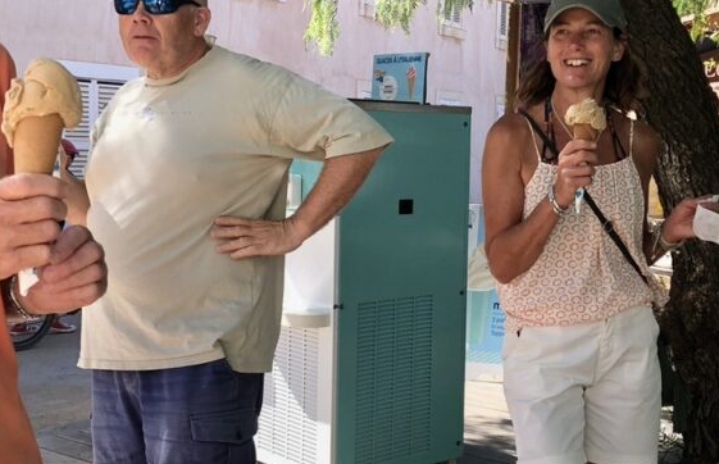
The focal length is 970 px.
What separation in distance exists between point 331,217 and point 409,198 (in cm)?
185

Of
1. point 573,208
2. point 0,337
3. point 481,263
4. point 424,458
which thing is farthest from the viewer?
point 481,263

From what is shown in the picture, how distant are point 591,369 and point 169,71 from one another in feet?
5.10

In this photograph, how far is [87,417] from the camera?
6.53m

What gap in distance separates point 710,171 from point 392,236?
6.24ft

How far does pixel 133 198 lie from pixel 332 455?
2140 millimetres

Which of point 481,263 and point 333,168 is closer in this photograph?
point 333,168

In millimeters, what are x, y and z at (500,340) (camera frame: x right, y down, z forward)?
(1085, 831, 7442)

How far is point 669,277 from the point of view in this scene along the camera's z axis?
6.82 m

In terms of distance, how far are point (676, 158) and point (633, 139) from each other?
2.60m

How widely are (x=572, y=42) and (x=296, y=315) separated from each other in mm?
2323

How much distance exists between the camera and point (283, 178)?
10.5ft

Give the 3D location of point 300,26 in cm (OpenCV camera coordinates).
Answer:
(-103, -360, 1698)

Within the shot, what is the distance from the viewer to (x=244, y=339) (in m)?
2.99

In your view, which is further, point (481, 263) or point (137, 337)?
point (481, 263)

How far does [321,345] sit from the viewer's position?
15.6 ft

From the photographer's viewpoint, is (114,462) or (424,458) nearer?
(114,462)

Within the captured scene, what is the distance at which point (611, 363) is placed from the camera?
2693mm

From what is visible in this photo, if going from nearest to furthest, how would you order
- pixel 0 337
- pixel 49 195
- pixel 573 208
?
pixel 49 195 < pixel 0 337 < pixel 573 208

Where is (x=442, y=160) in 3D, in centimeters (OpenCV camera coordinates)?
(44, -37, 504)

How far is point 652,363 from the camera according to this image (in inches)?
107

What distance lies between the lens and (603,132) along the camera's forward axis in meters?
2.88

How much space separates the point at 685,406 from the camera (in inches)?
217
